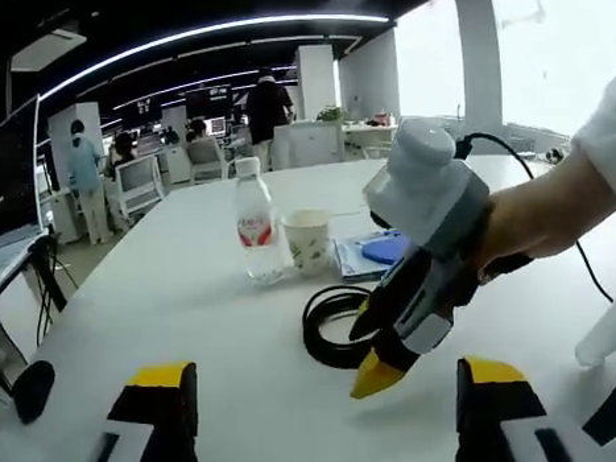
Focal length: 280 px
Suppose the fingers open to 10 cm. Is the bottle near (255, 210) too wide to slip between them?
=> no
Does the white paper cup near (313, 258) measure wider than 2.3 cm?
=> yes
